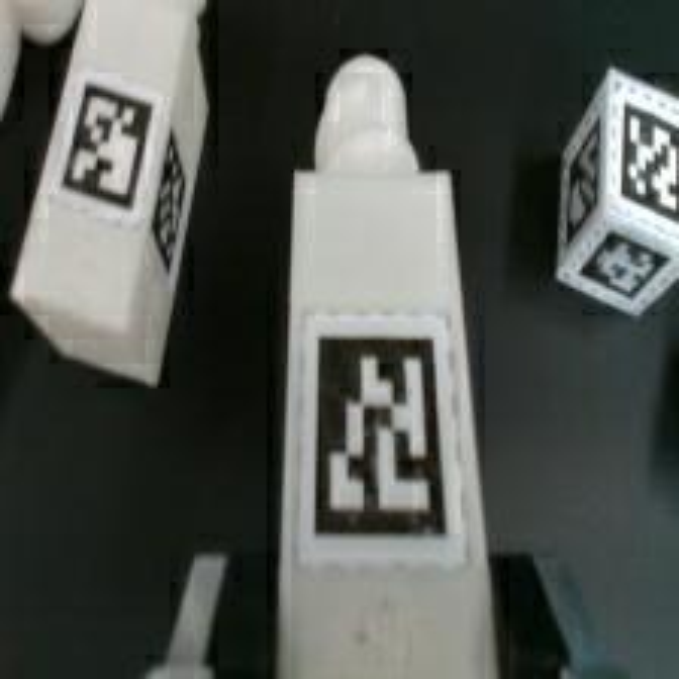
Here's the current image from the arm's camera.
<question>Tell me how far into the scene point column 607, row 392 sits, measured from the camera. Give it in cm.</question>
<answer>16.6 centimeters</answer>
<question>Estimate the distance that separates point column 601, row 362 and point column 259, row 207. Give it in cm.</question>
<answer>12.3 centimeters</answer>
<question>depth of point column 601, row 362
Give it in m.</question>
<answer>0.167 meters</answer>
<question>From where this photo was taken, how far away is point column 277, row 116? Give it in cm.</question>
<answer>17.4 centimeters</answer>
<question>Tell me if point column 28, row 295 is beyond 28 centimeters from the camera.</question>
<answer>nope</answer>
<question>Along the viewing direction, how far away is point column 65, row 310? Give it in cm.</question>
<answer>12.5 centimeters</answer>
